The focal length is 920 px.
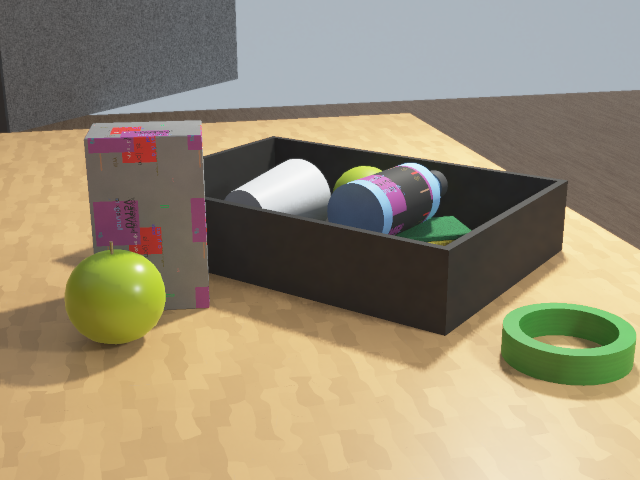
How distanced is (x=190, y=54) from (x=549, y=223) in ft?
17.086

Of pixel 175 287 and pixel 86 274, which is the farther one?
pixel 175 287

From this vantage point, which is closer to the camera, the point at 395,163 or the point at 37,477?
the point at 37,477

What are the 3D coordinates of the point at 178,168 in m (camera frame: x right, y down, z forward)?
(-0.119, -0.060, 0.773)

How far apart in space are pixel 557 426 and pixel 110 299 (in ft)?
1.124

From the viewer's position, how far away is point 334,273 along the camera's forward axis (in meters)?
0.810

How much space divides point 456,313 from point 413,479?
231 mm

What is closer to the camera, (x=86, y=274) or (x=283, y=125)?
(x=86, y=274)

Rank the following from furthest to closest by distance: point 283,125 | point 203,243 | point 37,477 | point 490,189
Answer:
point 283,125 > point 490,189 > point 203,243 > point 37,477

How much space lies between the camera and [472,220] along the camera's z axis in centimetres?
100.4

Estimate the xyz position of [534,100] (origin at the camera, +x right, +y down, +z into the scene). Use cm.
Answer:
(129.2, -84.0, 553.5)

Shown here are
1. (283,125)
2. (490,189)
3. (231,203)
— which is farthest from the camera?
(283,125)

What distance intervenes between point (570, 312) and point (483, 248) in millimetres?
92

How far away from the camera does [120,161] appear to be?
2.511ft

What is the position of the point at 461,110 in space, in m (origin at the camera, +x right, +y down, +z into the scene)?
(0.807, -0.739, 5.243)

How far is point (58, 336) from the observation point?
0.762m

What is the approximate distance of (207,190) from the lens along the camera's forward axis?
41.30 inches

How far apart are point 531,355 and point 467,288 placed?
0.358 feet

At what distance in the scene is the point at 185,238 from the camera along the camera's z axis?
0.794 metres

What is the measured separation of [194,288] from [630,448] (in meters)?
0.389

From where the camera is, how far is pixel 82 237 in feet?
3.302

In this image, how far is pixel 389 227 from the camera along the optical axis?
835 mm

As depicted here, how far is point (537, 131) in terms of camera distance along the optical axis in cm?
469.5
